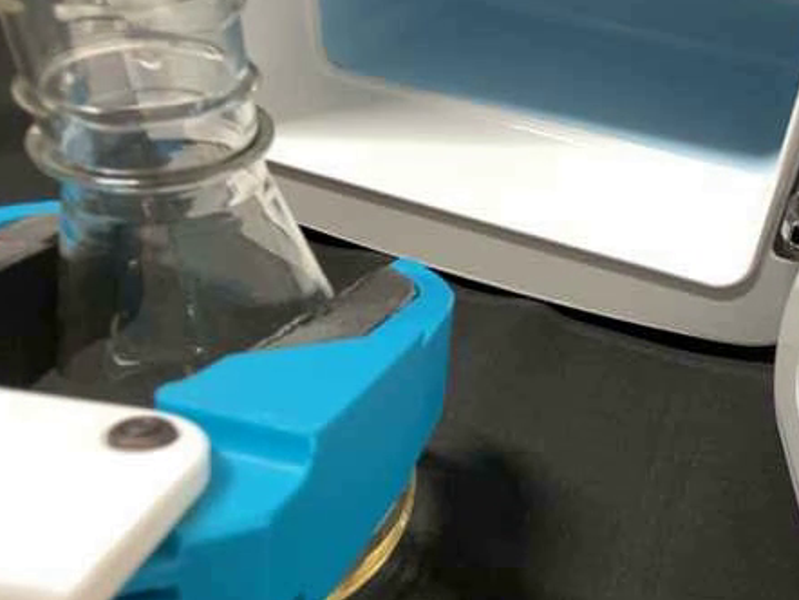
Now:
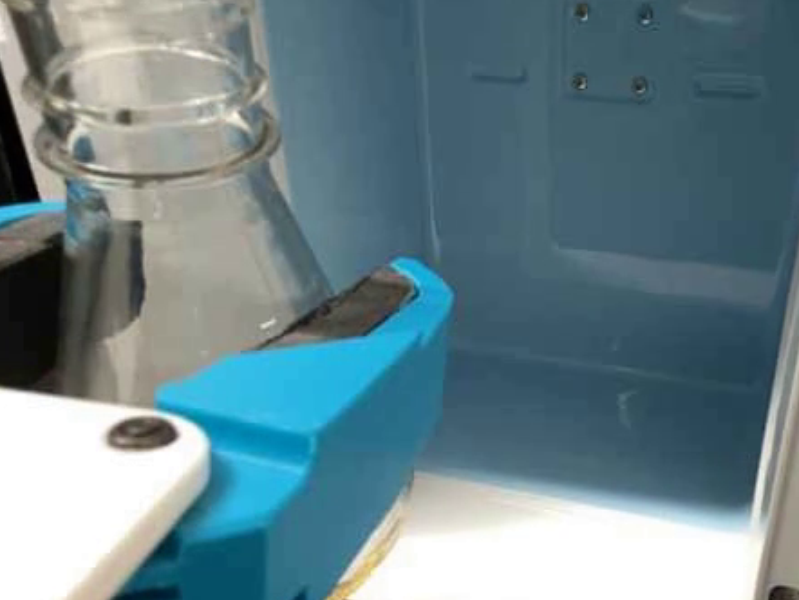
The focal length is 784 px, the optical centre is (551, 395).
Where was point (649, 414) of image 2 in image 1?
[673, 75]
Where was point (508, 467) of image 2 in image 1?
[518, 104]
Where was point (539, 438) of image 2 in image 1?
[552, 84]
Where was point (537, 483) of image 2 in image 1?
[548, 119]
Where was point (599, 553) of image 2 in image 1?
[610, 178]
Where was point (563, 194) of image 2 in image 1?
out of view
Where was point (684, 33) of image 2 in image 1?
out of view
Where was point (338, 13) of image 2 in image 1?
out of view
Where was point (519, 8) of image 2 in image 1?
out of view
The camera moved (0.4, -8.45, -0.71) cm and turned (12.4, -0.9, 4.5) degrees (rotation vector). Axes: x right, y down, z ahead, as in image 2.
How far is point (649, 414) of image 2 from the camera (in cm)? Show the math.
Same point in image 1: (673, 75)
Lens distortion: small
Without the rotation = (673, 75) rotated by (-12.4, 0.9, -4.5) degrees = (660, 251)
Disparity in y = 251 - 414 = -163 px
Pixels from centre = 251 - 395 = -144 px
Depth = (focal length * move down - pixels from centre * move ahead) / disparity = (784 * (-8.45) - (-144) * (-0.71)) / (-163) = (-6624.8 - 102.24) / (-163) = -6727.04 / (-163) = 41.3 cm
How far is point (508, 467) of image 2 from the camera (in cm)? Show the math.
Same point in image 1: (518, 104)
Lens distortion: small
Without the rotation = (518, 104) rotated by (-12.4, 0.9, -4.5) degrees = (517, 288)
Disparity in y = 288 - 467 = -179 px
Pixels from centre = 288 - 395 = -107 px
Depth = (focal length * move down - pixels from centre * move ahead) / disparity = (784 * (-8.45) - (-107) * (-0.71)) / (-179) = (-6624.8 - 75.97) / (-179) = -6700.77 / (-179) = 37.4 cm
